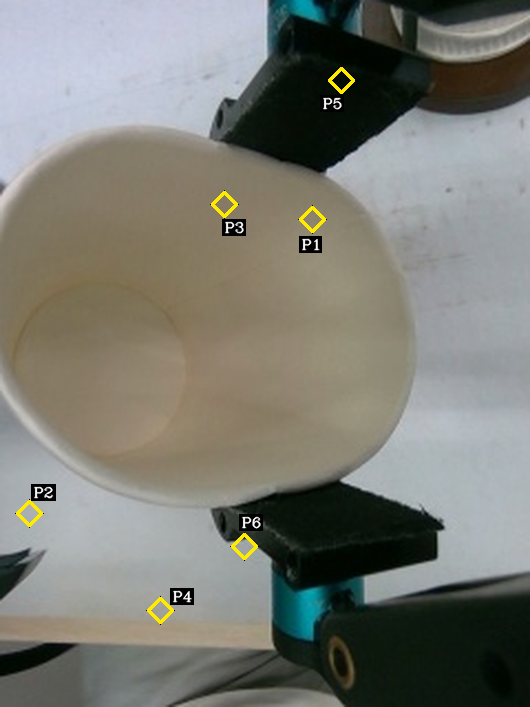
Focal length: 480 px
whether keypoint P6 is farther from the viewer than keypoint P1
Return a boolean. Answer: True
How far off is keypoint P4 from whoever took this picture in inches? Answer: 9.4
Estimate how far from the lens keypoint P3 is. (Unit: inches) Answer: 4.6
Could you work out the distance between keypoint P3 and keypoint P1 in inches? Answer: 0.9
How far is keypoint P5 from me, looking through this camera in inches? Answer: 3.3
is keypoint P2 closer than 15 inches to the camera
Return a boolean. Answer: True
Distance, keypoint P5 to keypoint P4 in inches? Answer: 9.6
